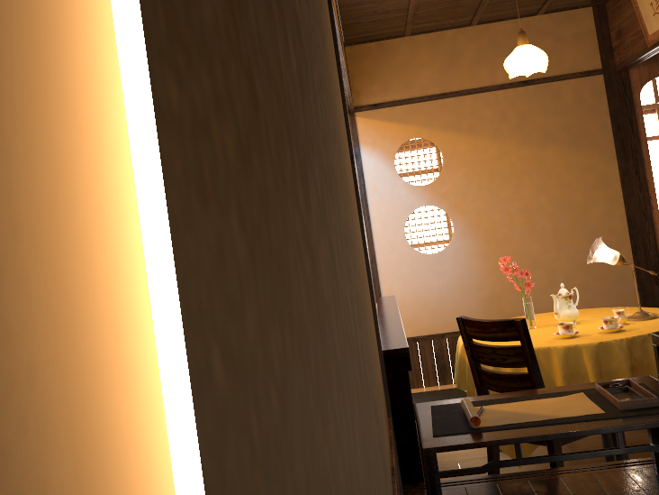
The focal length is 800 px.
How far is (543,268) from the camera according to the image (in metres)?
6.93

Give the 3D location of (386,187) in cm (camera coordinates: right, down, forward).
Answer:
(50, -53, 697)

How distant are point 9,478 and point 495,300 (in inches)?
271

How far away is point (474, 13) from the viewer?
6.48 metres

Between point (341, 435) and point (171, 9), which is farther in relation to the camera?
point (341, 435)

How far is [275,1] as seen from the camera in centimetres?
70

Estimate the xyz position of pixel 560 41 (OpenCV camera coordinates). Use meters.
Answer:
(1.99, -1.78, 6.85)

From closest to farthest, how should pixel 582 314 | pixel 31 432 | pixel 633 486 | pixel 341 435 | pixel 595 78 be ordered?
pixel 31 432
pixel 341 435
pixel 633 486
pixel 582 314
pixel 595 78

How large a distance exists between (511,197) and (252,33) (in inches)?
261

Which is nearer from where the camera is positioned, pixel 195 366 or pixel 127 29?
pixel 195 366

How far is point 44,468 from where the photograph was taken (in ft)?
0.90

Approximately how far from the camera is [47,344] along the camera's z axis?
29 centimetres

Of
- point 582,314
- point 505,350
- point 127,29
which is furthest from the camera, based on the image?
point 582,314

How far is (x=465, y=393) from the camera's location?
6.57 meters

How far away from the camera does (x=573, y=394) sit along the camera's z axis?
290 centimetres

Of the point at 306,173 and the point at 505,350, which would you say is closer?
the point at 306,173

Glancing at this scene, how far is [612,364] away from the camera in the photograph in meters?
4.28

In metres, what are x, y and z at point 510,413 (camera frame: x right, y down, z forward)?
(0.61, 0.56, 2.77)

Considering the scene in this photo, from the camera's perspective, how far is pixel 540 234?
692cm

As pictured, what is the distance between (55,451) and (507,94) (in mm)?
6942

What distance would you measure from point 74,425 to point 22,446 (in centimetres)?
5

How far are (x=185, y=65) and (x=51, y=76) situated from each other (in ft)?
0.25

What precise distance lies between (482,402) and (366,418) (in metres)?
1.74
